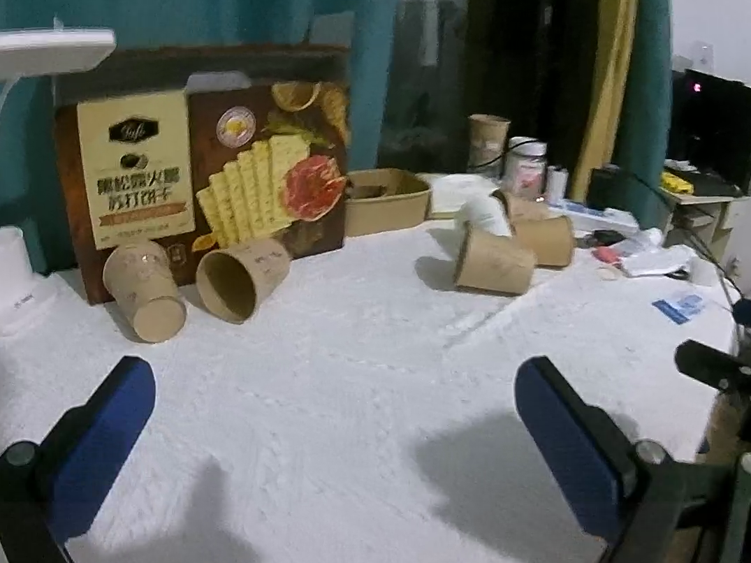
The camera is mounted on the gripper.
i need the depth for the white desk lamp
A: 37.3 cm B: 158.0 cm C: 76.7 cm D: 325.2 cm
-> A
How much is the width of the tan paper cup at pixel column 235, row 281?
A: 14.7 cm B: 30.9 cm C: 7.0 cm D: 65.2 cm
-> C
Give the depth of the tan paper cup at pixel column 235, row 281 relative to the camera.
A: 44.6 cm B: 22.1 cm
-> A
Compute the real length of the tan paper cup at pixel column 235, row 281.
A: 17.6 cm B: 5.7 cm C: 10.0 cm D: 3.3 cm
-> C
